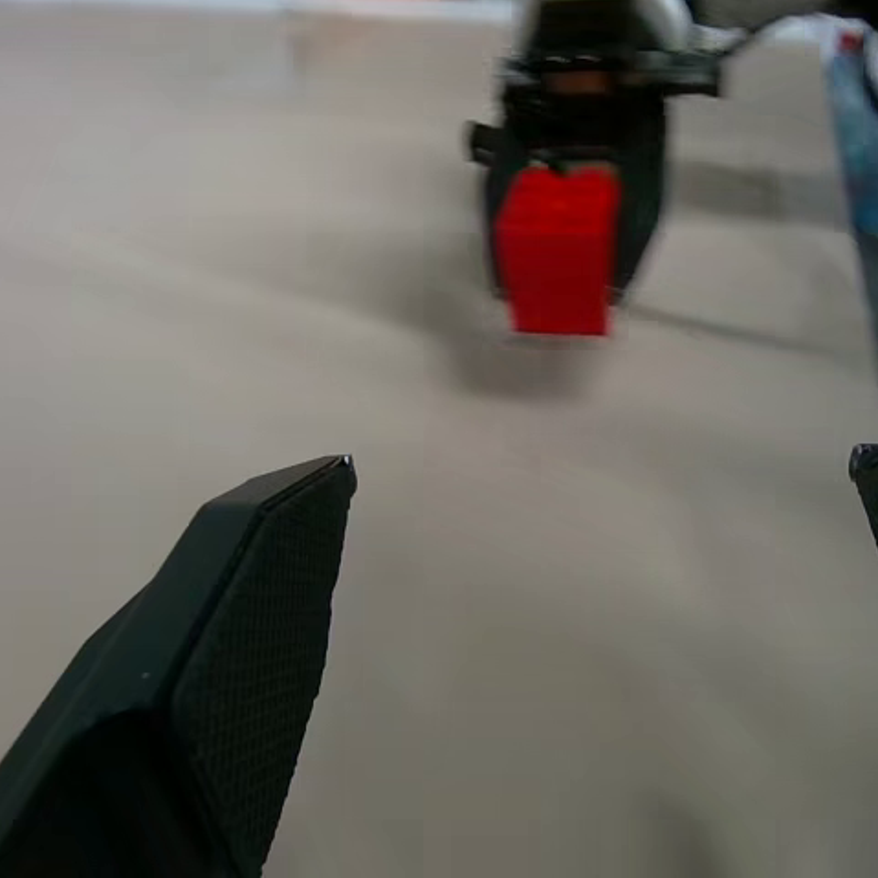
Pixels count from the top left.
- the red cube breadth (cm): 3.1
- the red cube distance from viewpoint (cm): 19.3
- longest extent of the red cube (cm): 4.7
